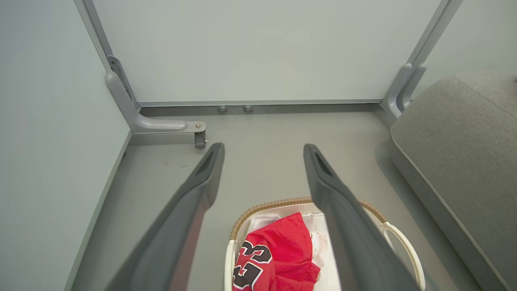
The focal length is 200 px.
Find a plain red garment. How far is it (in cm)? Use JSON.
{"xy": [275, 268], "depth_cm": 30.7}
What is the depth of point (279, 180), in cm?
58.0
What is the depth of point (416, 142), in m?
0.499
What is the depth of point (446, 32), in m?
0.623
